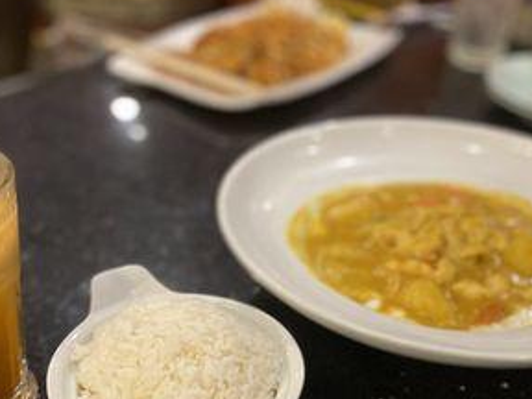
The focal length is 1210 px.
### Please give distance of the chopstick at pixel x=165, y=60 from the drinking glass in background at pixel x=484, y=6.
0.32 m.

### Let me know the depth of the chopstick at pixel x=165, y=60.
1.08 m.

